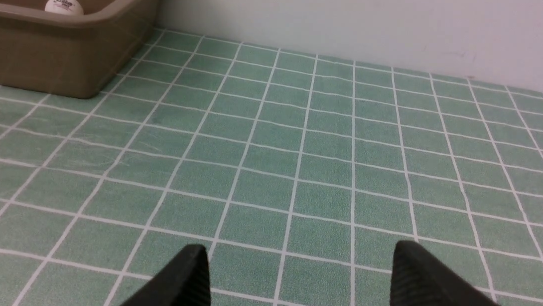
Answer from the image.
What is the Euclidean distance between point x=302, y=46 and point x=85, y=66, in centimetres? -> 27.3 centimetres
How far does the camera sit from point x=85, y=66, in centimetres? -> 39.7 centimetres
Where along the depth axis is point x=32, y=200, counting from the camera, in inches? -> 12.7 inches
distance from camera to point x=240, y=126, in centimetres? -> 42.6 centimetres
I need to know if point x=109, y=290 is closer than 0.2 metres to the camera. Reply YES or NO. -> NO
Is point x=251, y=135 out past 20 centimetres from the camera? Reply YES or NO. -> YES
